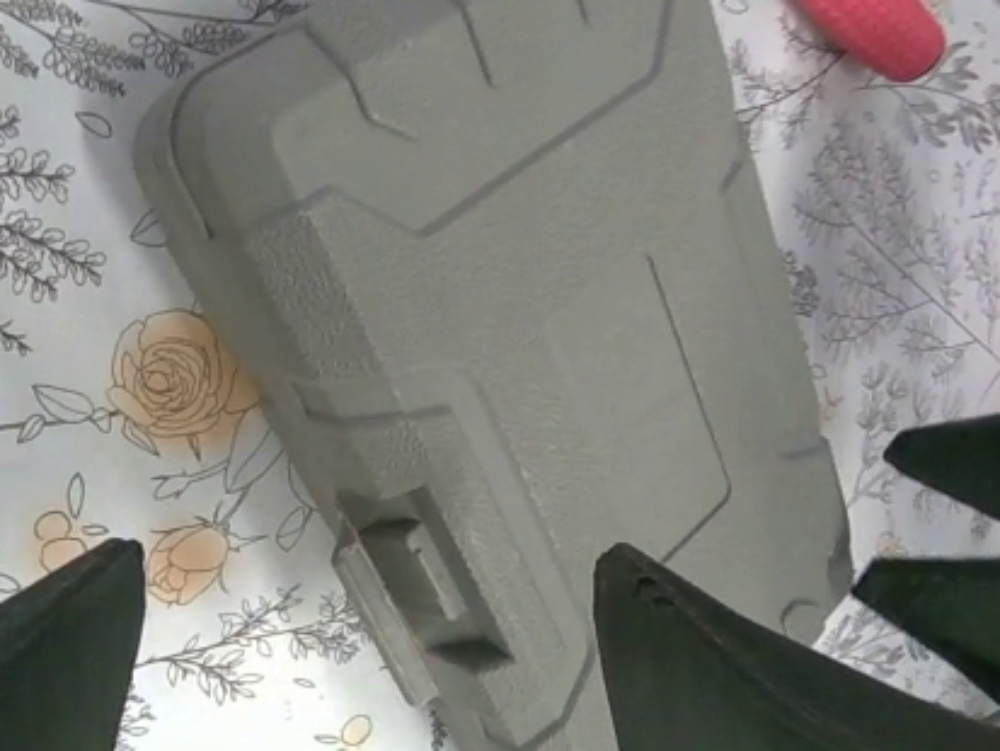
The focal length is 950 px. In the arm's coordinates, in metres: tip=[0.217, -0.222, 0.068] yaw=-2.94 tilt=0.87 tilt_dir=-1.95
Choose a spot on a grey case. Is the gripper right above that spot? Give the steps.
Grey case: at (461, 207)
Spot straight below the gripper: (209, 487)
Offset right in the image ≈ 0.027 m
Offset up in the image ≈ 0.057 m
Image right, in the arm's axes = (cos(yaw), sin(yaw)) = (cos(-2.94), sin(-2.94)) = (-0.980, -0.200)
Image up, in the arm's axes = (-sin(yaw), cos(yaw)) = (0.200, -0.980)
Move = offset right · image right + offset up · image up = 0.027 · (-0.980, -0.200) + 0.057 · (0.200, -0.980) = (-0.015, -0.061) m
New position = tip + move = (0.217, -0.222) + (-0.015, -0.061) = (0.202, -0.283) m
Distance to move = √((-0.015)² + (-0.061)²) = 0.063 m
Lined up (within 0.02 m)? 0.063 ≥ 0.02, so no
